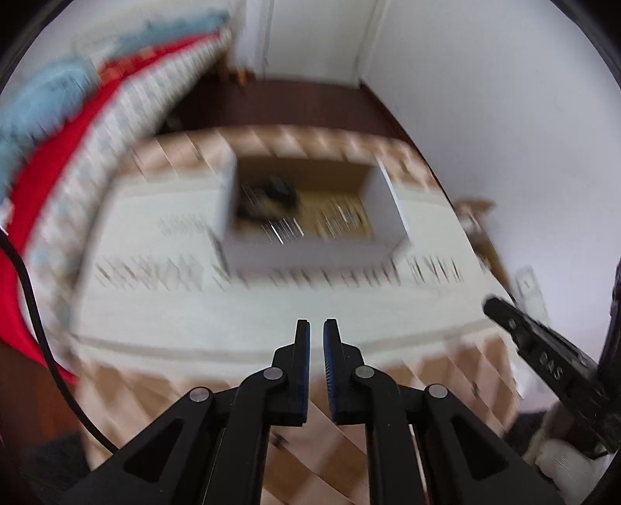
Operator: The surface at x=514, y=300 and the surface at x=151, y=202: which is further from the camera?
Robot: The surface at x=514, y=300
Operator: Does the surface at x=127, y=392 appear deeper in the image than the surface at x=399, y=101?
Robot: No
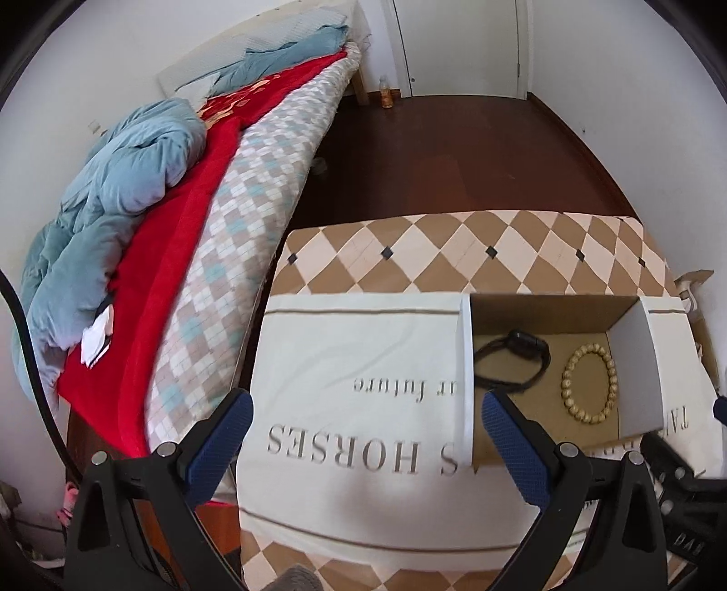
Operator: The surface at x=159, y=310 and the surface at x=407, y=82: which is further from the camera?
Robot: The surface at x=407, y=82
Operator: Does the surface at x=551, y=213 appear deeper in the image than the surface at x=368, y=109?
Robot: No
